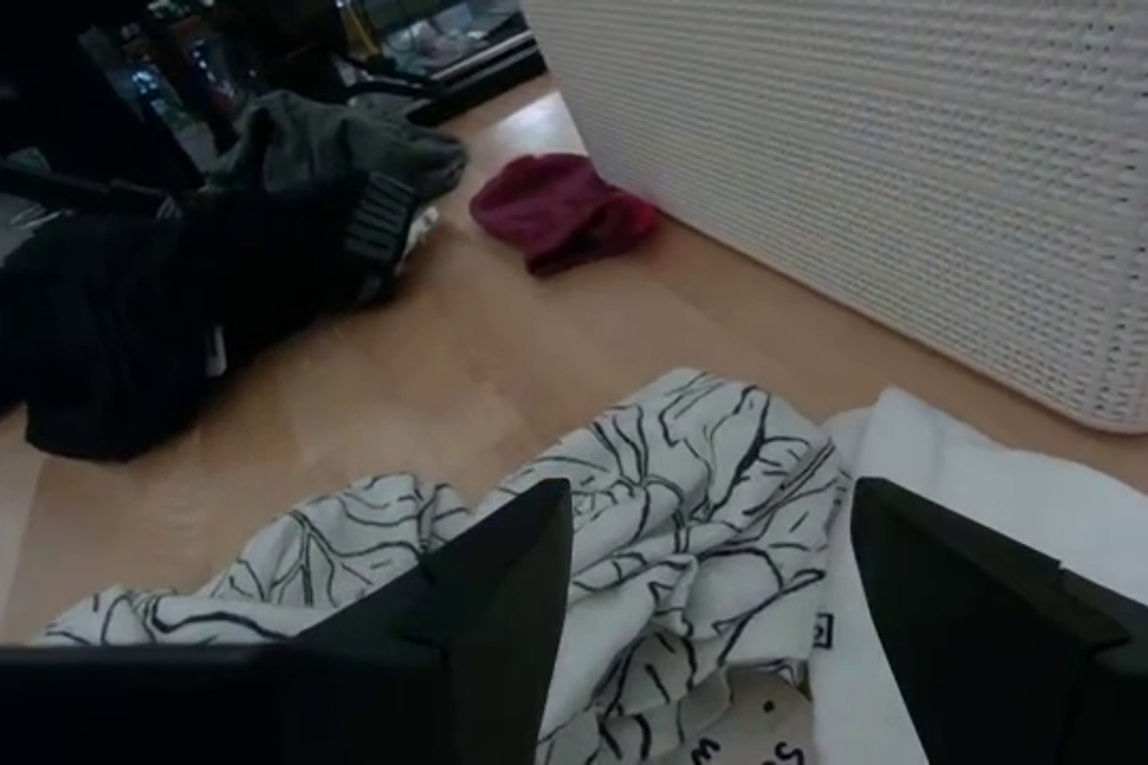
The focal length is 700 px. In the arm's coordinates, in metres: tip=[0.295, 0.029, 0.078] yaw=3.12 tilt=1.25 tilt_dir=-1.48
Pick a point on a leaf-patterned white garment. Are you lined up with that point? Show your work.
Leaf-patterned white garment: pixel (698, 468)
Going straight down, the gripper lands at: (787, 677)
Gap right in the image ≈ -0.012 m
Gap up in the image ≈ 0.048 m
Image right, in the arm's axes = (cos(yaw), sin(yaw)) = (cos(3.12), sin(3.12)) = (-1.000, 0.022)
Image up, in the arm's axes = (-sin(yaw), cos(yaw)) = (-0.022, -1.000)
Move = gap right * image right + gap up * image up = -0.012 * (-1.000, 0.022) + 0.048 * (-0.022, -1.000) = (0.011, -0.048) m
Goal = tip + move = (0.295, 0.029) + (0.011, -0.048) = (0.306, -0.019) m
Length of the move = sqrt(0.011^2 + (-0.048)^2) = 0.049 m
Lined up (within 0.02 m)? 0.049 >= 0.02, so no
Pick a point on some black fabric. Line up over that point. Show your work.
Black fabric: pixel (94, 317)
Going straight down, the gripper lands at: (787, 677)
Gap right in the image ≈ -0.308 m
Gap up in the image ≈ 0.208 m
Image right, in the arm's axes = (cos(yaw), sin(yaw)) = (cos(3.12), sin(3.12)) = (-1.000, 0.022)
Image up, in the arm's axes = (-sin(yaw), cos(yaw)) = (-0.022, -1.000)
Move = gap right * image right + gap up * image up = -0.308 * (-1.000, 0.022) + 0.208 * (-0.022, -1.000) = (0.303, -0.215) m
Goal = tip + move = (0.295, 0.029) + (0.303, -0.215) = (0.598, -0.186) m
Length of the move = sqrt(0.303^2 + (-0.215)^2) = 0.372 m
Lined up already (within 0.02 m)? 0.372 >= 0.02, so no
